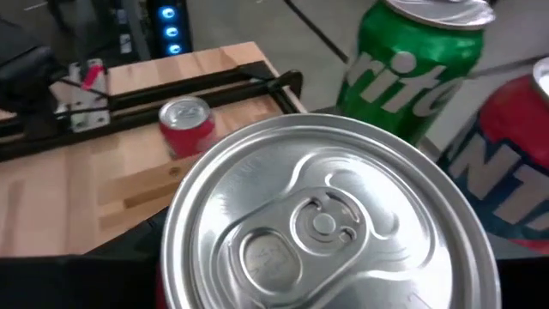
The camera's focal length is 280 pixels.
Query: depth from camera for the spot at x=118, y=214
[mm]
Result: roughly 191 millimetres
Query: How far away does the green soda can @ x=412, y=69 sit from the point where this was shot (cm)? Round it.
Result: roughly 14 centimetres
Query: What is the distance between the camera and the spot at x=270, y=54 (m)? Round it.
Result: roughly 2.16 metres
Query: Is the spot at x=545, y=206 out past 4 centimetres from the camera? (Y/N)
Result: Y
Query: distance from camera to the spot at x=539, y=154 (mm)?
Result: roughly 97 millimetres
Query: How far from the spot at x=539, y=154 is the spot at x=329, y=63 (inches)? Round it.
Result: roughly 85 inches
